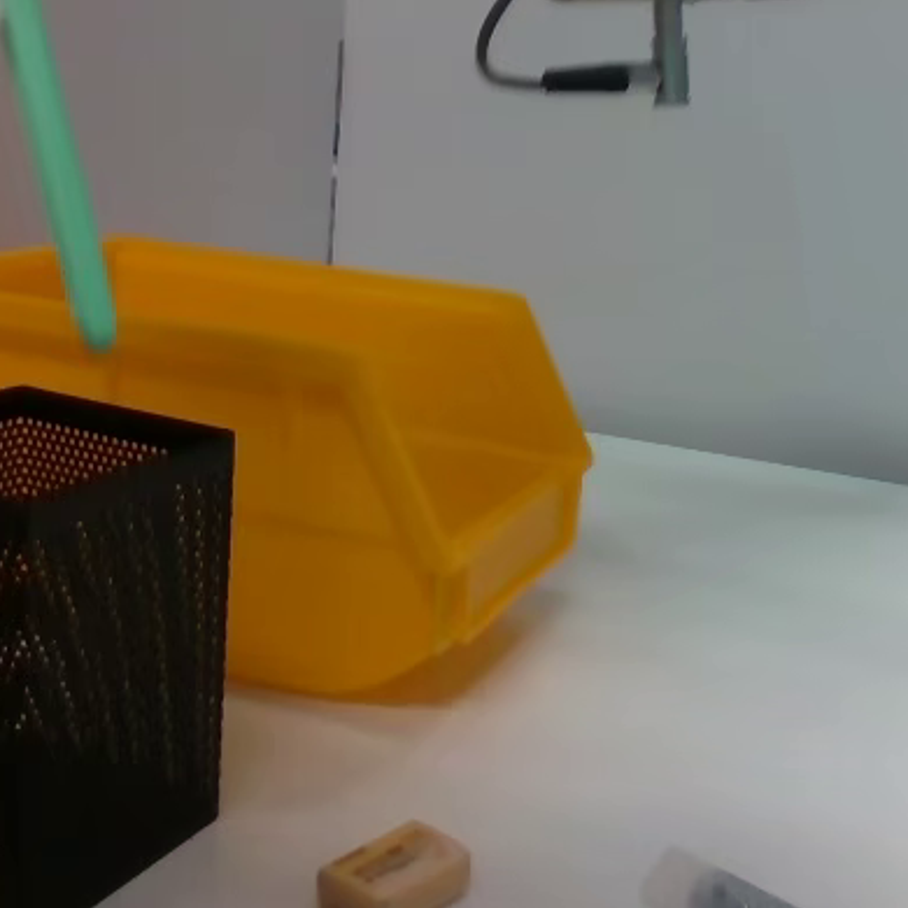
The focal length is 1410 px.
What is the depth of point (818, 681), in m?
0.515
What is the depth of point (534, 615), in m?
0.551
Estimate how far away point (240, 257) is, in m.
0.579
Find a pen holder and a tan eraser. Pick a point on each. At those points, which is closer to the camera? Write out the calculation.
Pen holder: pixel (61, 527), depth ≈ 31.3 cm
Tan eraser: pixel (417, 867), depth ≈ 35.5 cm
Depths: 31.3 < 35.5
Answer: pen holder
